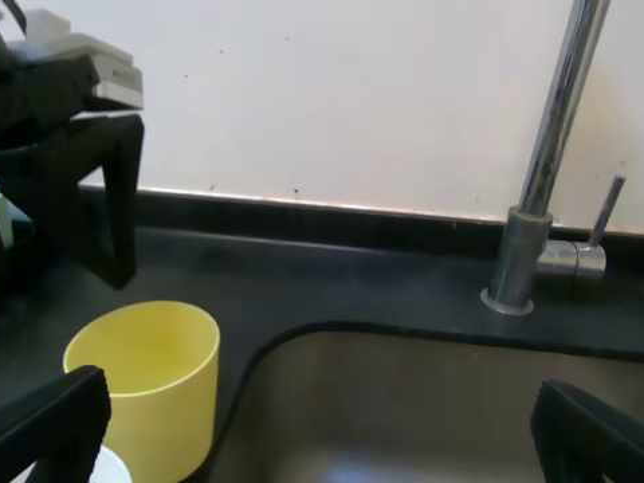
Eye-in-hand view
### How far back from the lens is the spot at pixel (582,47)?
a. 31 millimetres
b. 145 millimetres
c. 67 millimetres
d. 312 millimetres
d

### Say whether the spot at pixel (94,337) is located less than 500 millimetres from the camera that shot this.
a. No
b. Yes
b

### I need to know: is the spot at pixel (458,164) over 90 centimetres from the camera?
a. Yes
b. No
b

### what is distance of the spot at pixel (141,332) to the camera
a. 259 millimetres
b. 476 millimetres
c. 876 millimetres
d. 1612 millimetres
a

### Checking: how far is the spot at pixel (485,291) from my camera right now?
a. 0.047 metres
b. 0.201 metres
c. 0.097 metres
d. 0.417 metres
d

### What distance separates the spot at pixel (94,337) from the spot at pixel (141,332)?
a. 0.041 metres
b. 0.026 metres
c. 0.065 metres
b

